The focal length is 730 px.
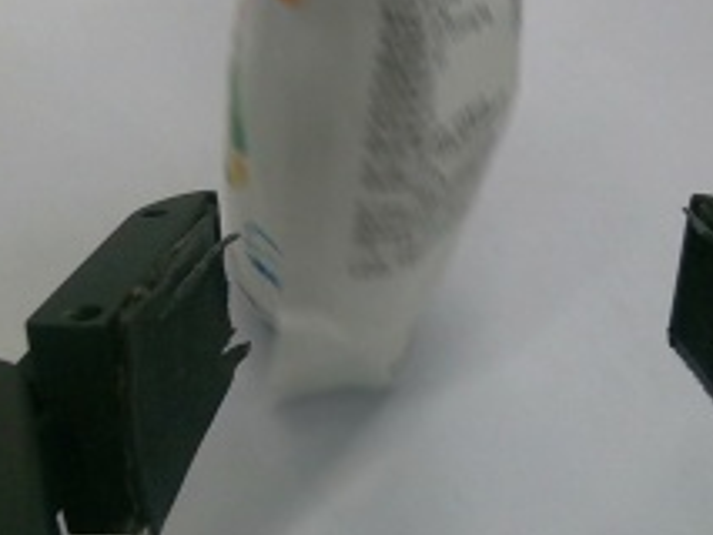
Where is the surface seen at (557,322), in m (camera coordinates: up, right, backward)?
(-0.016, 0.058, -0.207)

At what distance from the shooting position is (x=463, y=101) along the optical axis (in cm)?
13.4

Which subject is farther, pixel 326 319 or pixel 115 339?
pixel 326 319

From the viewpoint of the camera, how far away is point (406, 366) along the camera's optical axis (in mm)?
192

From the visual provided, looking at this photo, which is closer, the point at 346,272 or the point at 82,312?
the point at 82,312

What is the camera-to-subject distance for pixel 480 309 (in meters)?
0.206

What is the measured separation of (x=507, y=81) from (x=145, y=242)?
8.9 cm

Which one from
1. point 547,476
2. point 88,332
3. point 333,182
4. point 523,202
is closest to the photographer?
point 88,332

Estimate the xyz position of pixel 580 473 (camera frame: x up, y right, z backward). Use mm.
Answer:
(-52, 57, -181)

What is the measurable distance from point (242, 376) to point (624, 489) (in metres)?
0.101

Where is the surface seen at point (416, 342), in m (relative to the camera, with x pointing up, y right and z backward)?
(-0.020, 0.017, -0.197)

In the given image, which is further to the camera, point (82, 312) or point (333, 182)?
point (333, 182)

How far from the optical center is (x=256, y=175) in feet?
0.456

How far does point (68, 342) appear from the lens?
0.074 m

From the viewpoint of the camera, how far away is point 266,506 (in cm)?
16.7

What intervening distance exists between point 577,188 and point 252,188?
0.446ft

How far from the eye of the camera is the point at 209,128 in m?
0.232

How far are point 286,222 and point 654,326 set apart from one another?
128mm

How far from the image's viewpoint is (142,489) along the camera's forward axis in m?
0.078

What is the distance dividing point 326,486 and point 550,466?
0.057m

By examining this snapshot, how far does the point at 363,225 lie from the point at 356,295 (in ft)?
0.062

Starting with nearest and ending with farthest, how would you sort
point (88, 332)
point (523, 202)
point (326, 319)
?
point (88, 332) → point (326, 319) → point (523, 202)

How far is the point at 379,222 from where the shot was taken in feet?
0.448
